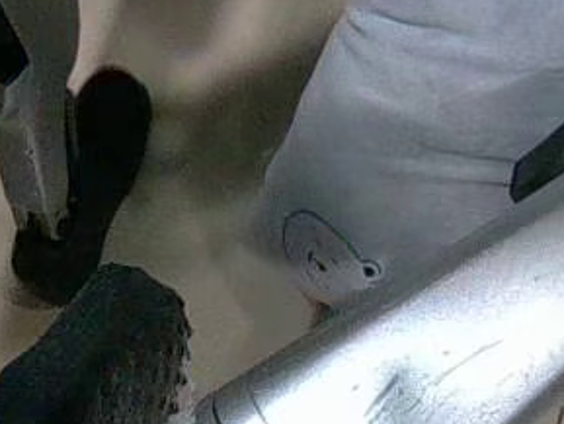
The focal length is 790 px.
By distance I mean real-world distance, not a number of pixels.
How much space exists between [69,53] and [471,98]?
0.268 m

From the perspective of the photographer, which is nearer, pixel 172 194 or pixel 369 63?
pixel 369 63

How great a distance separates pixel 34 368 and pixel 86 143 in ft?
1.792

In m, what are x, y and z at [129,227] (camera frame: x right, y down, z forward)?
(-0.120, 0.014, 0.651)

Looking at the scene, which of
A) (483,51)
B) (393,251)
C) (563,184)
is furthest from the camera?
(393,251)

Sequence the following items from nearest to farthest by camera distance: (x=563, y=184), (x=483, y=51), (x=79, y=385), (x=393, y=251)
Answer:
(x=79, y=385) < (x=563, y=184) < (x=483, y=51) < (x=393, y=251)

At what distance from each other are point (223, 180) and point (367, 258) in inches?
9.03

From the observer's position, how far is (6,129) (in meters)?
0.491

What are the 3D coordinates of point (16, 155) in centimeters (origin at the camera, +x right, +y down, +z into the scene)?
(-16.4, -3.4, 51.7)

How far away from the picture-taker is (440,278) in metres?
0.203

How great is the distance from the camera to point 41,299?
626 millimetres

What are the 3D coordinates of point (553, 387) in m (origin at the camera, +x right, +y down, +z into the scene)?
(0.071, 0.046, 0.196)

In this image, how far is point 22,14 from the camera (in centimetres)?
43.8

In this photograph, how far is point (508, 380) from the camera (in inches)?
7.61

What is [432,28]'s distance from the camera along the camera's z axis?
0.354 meters

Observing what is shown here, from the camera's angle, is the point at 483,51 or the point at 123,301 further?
the point at 483,51

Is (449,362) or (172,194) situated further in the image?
(172,194)

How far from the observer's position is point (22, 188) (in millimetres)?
549

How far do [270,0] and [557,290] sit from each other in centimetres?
49.4

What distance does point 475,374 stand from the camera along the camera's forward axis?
193 millimetres

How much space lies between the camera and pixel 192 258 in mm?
634
